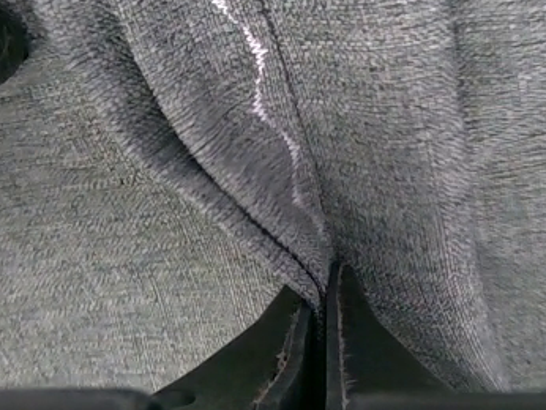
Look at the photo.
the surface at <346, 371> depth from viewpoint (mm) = 85
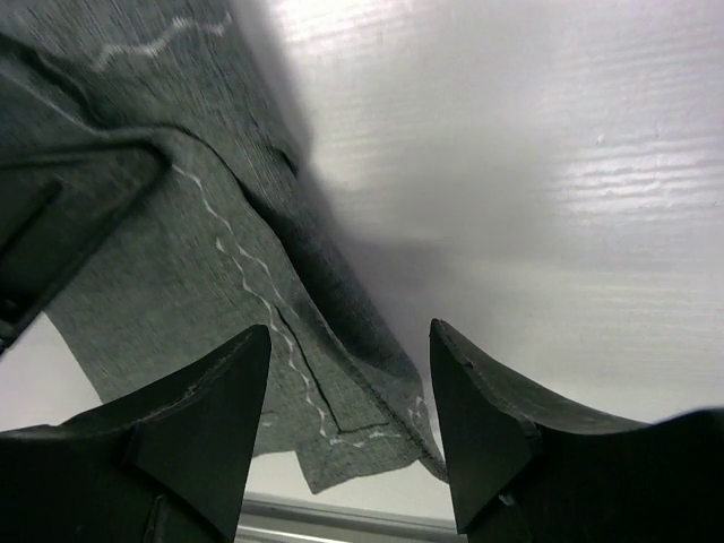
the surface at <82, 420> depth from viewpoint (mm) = 73
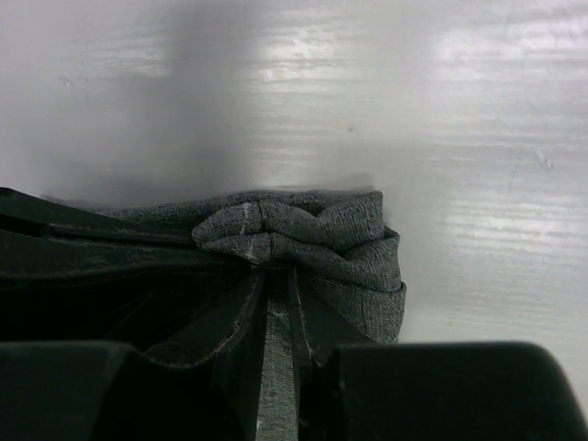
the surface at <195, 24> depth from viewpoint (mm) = 127
